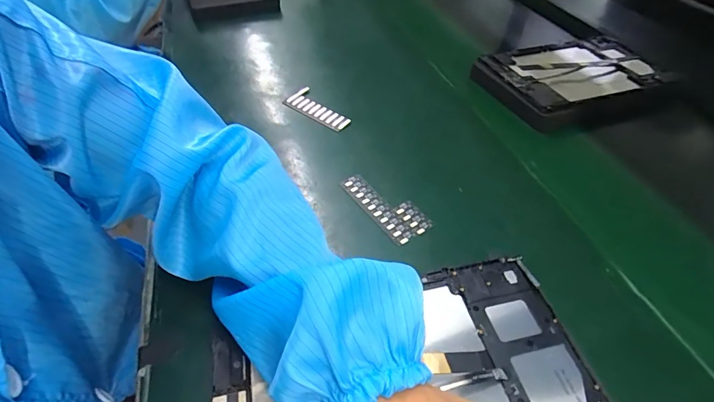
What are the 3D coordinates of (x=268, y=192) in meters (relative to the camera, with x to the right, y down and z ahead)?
(-0.060, -0.006, 0.270)

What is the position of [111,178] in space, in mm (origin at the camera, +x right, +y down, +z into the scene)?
(-161, -15, 261)

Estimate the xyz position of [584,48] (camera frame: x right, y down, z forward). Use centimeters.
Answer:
(34.8, -23.4, 61.1)

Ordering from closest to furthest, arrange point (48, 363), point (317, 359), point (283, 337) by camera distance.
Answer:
point (317, 359), point (283, 337), point (48, 363)

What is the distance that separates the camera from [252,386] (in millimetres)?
254

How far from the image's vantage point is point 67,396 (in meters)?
0.26

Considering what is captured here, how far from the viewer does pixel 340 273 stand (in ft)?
0.69

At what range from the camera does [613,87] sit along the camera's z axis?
52.8 cm

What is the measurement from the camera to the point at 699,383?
0.28 meters

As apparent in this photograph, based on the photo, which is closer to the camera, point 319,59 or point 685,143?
point 685,143

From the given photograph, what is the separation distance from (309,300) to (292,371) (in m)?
0.03

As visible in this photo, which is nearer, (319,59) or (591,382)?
(591,382)

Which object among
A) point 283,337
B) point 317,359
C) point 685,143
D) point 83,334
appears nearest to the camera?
point 317,359

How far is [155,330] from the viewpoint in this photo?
306mm

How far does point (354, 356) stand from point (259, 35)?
104.3cm

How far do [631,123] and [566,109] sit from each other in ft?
0.42

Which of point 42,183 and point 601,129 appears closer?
point 42,183

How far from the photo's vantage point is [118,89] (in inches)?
9.70

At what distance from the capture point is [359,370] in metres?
0.20

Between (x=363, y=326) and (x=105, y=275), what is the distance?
0.22 meters

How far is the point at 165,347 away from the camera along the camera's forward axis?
298 mm

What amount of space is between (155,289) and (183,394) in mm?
92

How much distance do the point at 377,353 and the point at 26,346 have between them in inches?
7.95
